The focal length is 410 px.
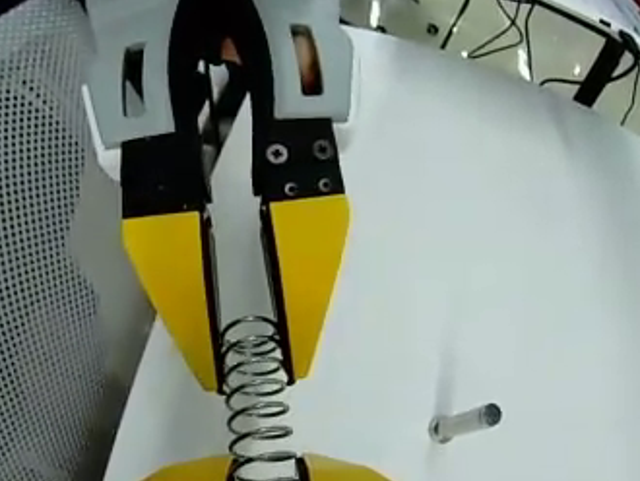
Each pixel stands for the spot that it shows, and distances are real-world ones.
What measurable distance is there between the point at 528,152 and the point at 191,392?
36.8cm

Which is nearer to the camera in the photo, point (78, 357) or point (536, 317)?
point (78, 357)

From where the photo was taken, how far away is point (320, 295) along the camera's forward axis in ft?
0.34

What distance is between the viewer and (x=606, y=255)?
0.32 metres

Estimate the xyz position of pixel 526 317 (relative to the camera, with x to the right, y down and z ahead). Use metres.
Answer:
(0.152, 0.051, 0.268)

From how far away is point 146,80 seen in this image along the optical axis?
103 millimetres

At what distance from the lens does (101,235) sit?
0.21 m

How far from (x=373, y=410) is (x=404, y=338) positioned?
50 millimetres

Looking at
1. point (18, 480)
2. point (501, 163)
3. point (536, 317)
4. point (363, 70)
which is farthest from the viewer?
point (363, 70)

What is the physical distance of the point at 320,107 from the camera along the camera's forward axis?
112 mm

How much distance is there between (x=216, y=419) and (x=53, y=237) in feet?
0.43

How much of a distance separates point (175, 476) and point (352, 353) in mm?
162

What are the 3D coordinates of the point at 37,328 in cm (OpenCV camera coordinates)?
(-14.2, 4.3, 16.9)

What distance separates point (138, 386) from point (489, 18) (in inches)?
111.52

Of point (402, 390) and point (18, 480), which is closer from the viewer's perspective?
point (18, 480)

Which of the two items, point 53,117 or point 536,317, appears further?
point 536,317

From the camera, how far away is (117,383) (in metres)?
0.22

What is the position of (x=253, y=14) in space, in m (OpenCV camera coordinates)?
(-0.018, -0.072, 0.115)

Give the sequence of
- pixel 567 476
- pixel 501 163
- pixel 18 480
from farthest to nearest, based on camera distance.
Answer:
1. pixel 501 163
2. pixel 567 476
3. pixel 18 480

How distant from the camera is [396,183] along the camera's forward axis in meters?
0.32

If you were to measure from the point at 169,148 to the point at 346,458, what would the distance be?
183mm

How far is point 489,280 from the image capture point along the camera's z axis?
0.918 feet

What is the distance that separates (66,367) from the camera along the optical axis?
0.18 meters
